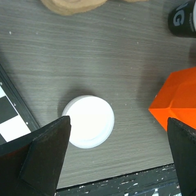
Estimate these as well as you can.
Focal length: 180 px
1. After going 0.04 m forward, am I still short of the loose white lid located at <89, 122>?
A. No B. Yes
B
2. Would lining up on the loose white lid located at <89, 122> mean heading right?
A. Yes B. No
B
